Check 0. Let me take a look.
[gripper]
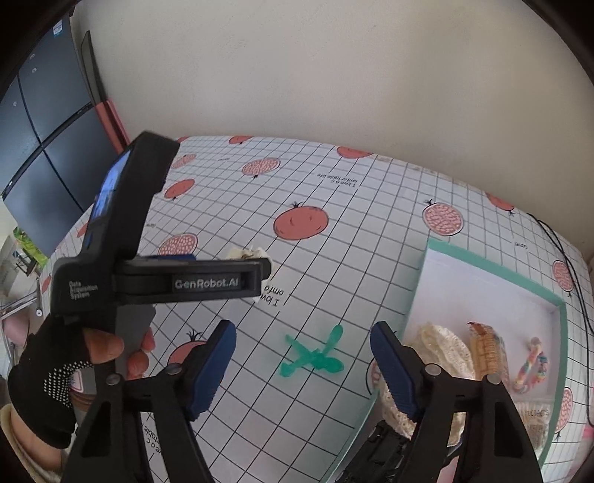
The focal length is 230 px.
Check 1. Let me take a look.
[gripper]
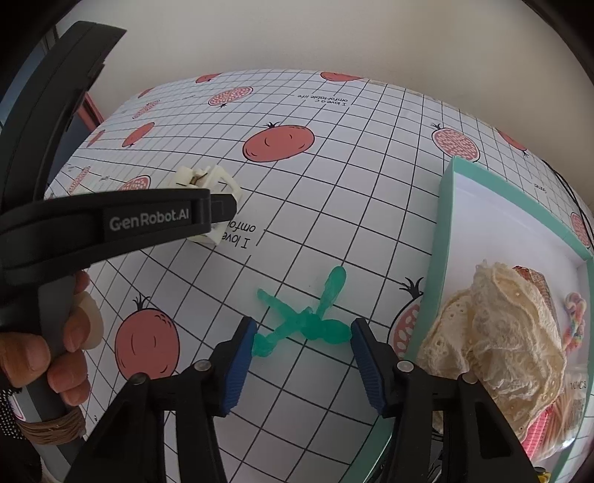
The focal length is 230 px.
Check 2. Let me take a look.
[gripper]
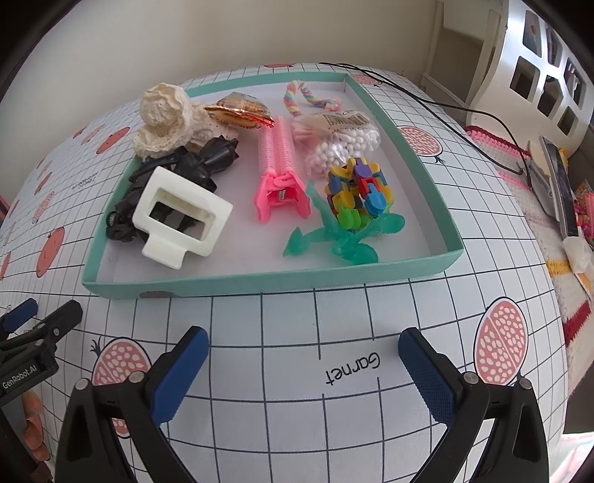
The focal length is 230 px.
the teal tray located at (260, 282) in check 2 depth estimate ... 10.7 cm
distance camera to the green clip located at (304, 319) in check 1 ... 12.6 cm
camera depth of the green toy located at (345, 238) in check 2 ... 11.8 cm
